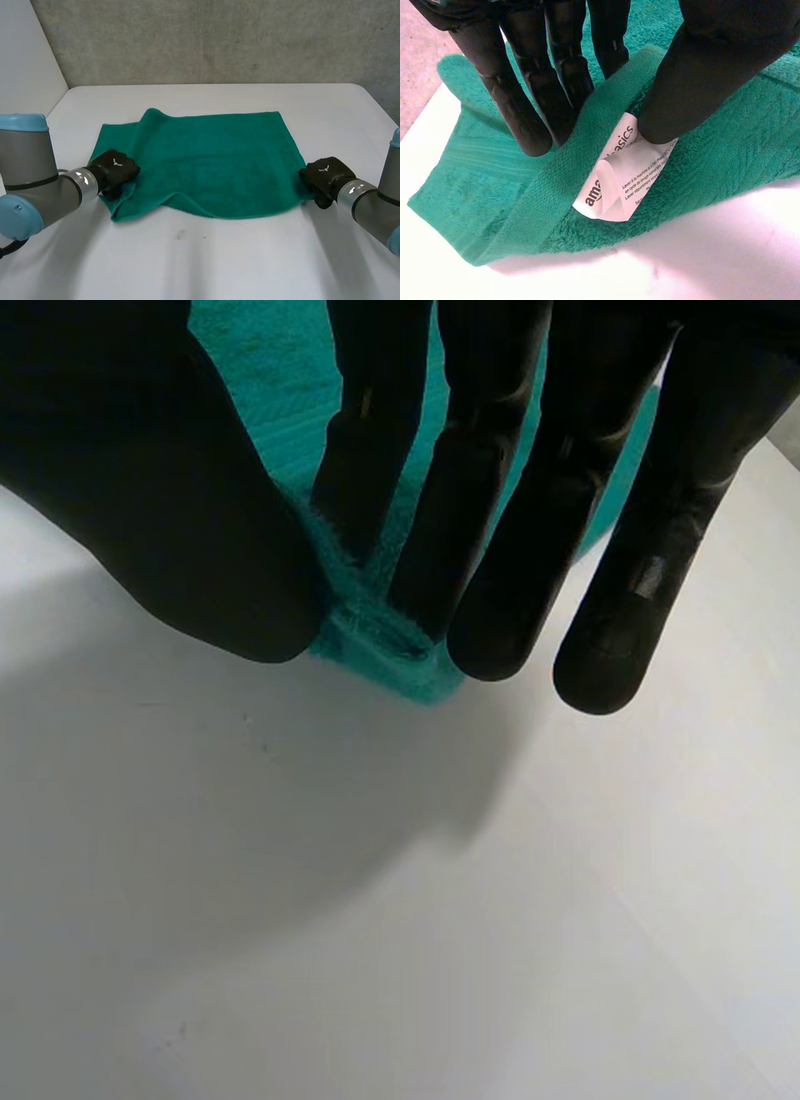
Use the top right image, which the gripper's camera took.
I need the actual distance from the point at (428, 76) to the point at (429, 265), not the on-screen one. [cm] 43.4 centimetres.
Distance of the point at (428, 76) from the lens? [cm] 52.1 centimetres.
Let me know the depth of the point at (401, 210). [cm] 34.0 centimetres.
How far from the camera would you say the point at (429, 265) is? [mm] 252 millimetres.
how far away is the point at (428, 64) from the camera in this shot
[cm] 51.8 centimetres.
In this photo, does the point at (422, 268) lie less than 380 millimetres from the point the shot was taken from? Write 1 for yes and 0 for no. 1
